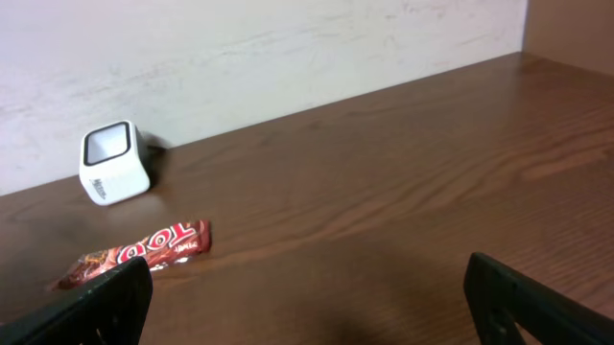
Measured along the approach axis, the fingertips are short of the red wrapper near column 179, row 241 by 0.204 m.
Lining my fingers up with the red wrapper near column 179, row 241 takes a sideways move of 0.137 m left.
